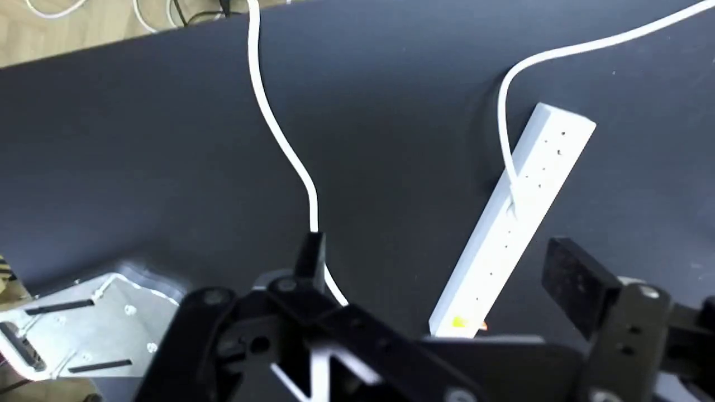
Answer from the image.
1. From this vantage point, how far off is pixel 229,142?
about 45.3 cm
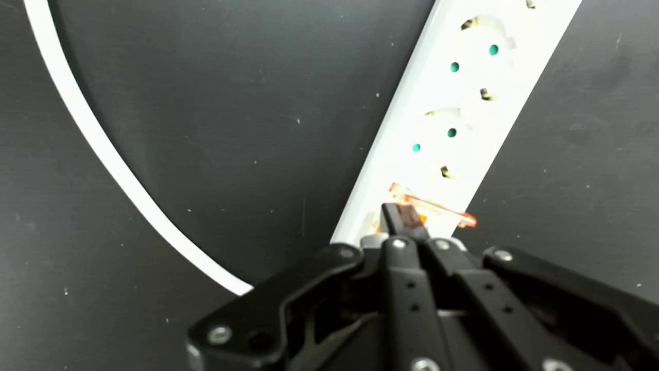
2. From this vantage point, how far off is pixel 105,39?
about 19.3 cm
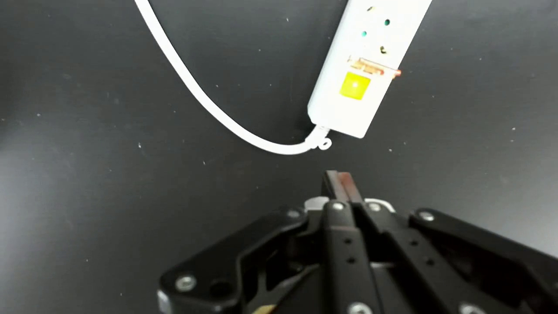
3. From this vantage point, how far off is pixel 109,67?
about 28.6 cm
